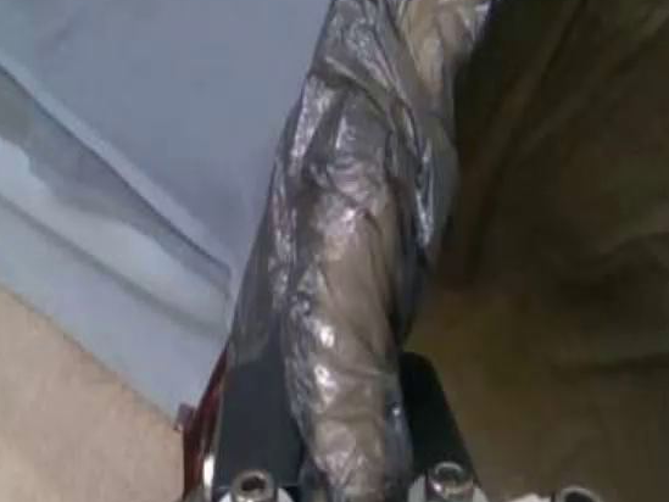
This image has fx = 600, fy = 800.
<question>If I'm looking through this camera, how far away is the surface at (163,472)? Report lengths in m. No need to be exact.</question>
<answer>approximately 0.60 m</answer>
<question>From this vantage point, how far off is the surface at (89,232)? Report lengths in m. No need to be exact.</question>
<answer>approximately 0.47 m</answer>
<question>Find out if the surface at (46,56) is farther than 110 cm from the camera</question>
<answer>nope</answer>
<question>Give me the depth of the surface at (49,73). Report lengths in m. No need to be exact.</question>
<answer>approximately 0.42 m</answer>
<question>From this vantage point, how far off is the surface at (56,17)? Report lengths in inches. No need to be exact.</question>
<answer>approximately 18 in</answer>
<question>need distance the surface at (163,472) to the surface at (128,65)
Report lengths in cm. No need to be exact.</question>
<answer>approximately 33 cm</answer>
